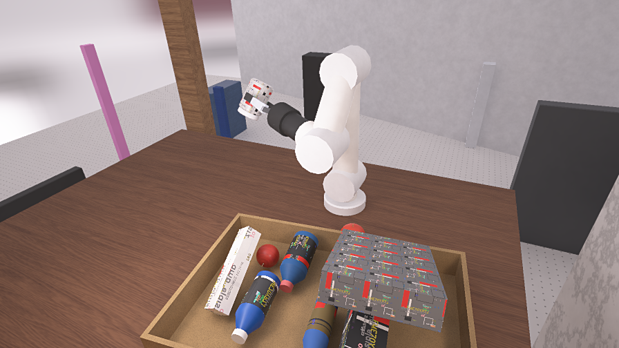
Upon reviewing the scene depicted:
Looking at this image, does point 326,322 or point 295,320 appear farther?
point 295,320

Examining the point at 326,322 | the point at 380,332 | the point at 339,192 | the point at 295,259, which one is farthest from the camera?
the point at 339,192

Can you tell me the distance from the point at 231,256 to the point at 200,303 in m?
0.128

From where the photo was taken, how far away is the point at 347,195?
102.6 centimetres

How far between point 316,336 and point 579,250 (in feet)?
7.030

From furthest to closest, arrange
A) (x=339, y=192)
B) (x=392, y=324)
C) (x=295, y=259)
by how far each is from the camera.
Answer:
1. (x=339, y=192)
2. (x=295, y=259)
3. (x=392, y=324)

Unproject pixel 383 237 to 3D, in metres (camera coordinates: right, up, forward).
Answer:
(0.176, -0.153, 0.812)

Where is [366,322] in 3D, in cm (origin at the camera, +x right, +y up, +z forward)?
(10.8, -28.1, 64.2)

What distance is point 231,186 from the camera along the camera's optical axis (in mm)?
1236

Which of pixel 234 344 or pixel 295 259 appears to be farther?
pixel 295 259

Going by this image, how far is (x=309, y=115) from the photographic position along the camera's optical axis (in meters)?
2.685

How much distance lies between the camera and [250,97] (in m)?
1.026

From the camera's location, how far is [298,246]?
83.9 centimetres

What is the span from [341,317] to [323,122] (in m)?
0.455

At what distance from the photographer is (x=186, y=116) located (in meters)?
2.189

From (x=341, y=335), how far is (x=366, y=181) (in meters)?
0.629

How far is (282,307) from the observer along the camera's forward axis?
0.773 m

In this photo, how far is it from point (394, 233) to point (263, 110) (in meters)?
0.516

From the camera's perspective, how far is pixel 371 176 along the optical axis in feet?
4.158

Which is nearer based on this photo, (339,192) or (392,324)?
(392,324)

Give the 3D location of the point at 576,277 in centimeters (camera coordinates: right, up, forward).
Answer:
(91.8, -35.7, 116.7)

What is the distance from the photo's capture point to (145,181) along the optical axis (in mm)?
1282

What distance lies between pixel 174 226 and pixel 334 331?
596 millimetres
